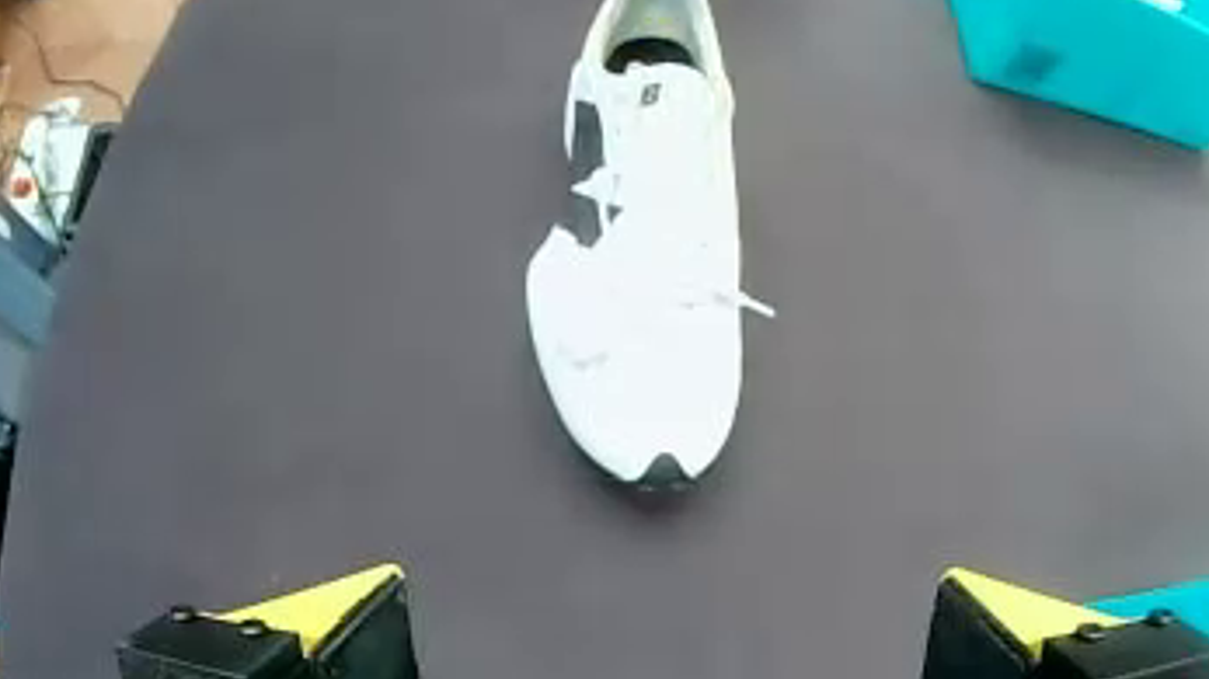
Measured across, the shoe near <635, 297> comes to 101 mm.
